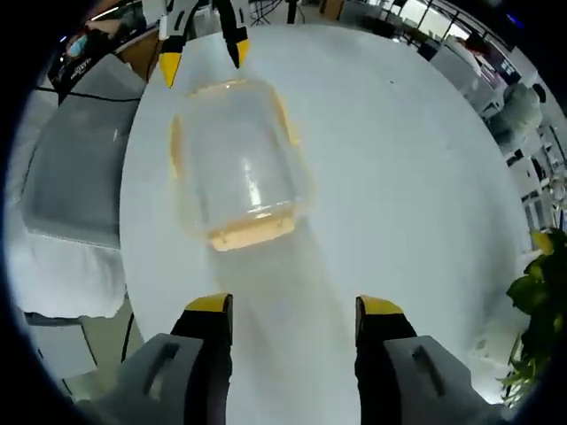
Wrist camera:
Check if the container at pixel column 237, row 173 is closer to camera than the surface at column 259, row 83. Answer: Yes.
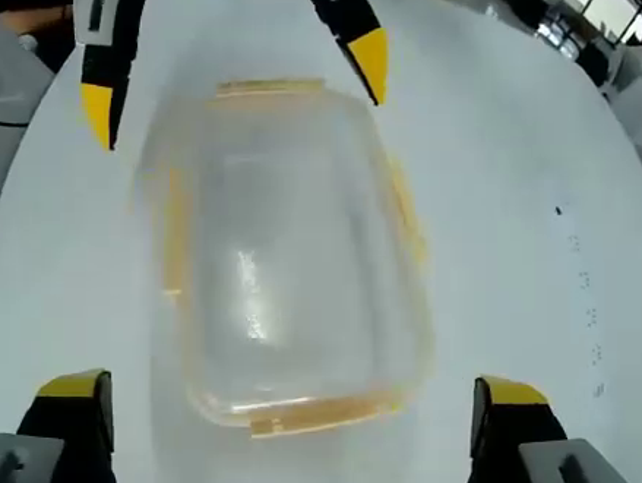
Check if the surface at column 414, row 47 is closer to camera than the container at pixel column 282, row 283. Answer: No.
